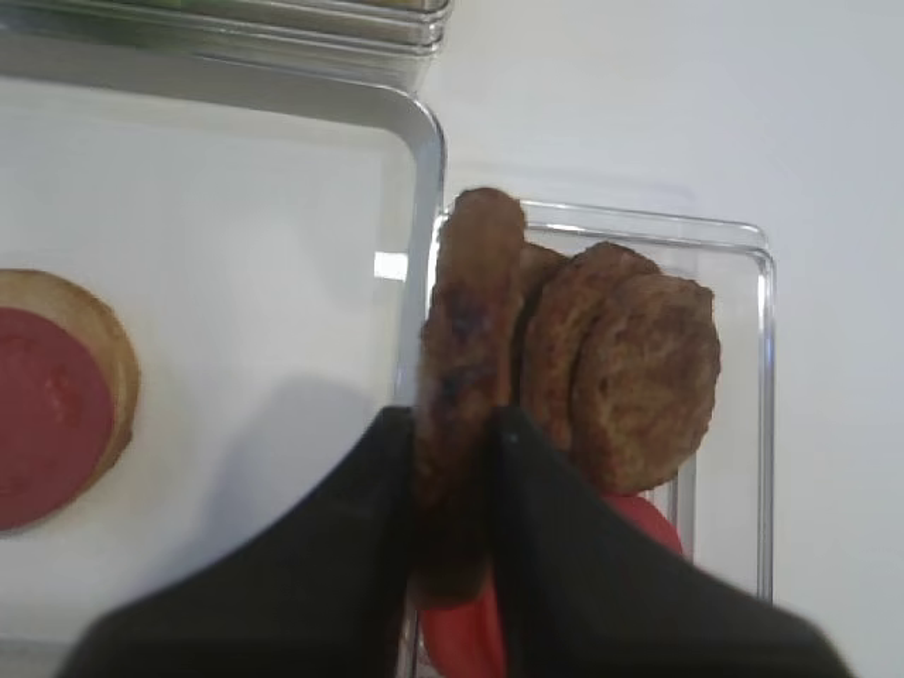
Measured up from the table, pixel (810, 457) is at 0 millimetres.
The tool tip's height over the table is 175 millimetres.
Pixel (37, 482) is 24 millimetres above the table.
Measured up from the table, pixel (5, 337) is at 25 millimetres.
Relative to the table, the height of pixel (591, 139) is 0 millimetres.
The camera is 298 millimetres above the table.
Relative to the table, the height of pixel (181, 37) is 26 millimetres.
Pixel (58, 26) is 23 millimetres above the table.
